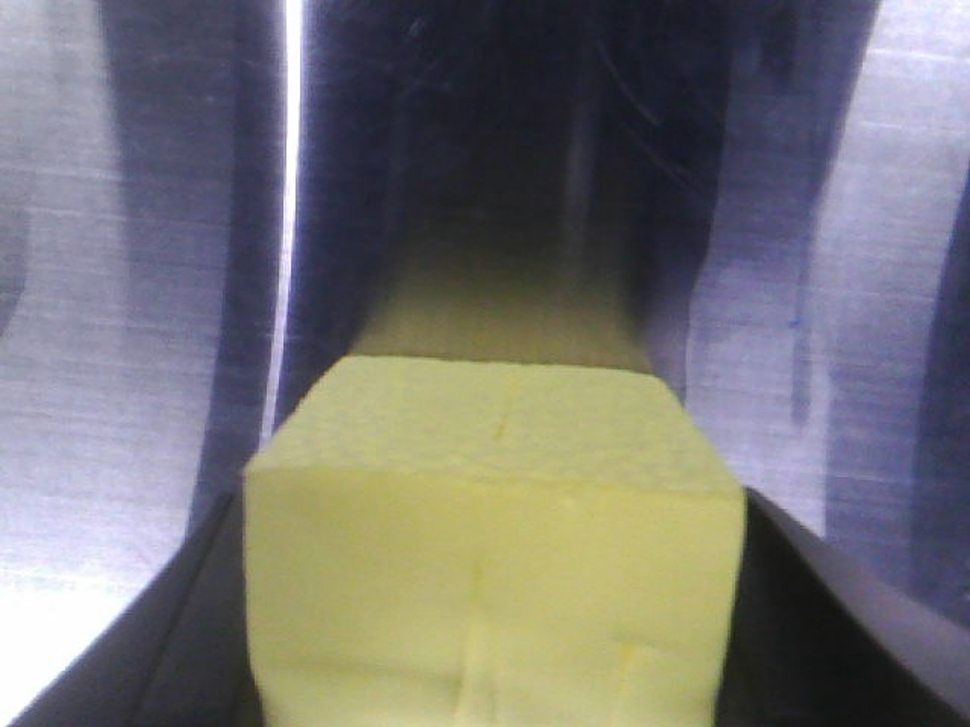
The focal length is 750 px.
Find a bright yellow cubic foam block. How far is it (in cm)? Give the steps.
Location: (490, 544)
Edge pixels: (246, 541), (740, 541)
Size in the image = 740 - 246 = 494 px
Real size: about 5.0 cm
Depth = focal length * real size / size in the image = 750 * 5.0 / 494 = 7.6 cm
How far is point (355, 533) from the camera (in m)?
0.076
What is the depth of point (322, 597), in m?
0.075
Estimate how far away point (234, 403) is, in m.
0.145
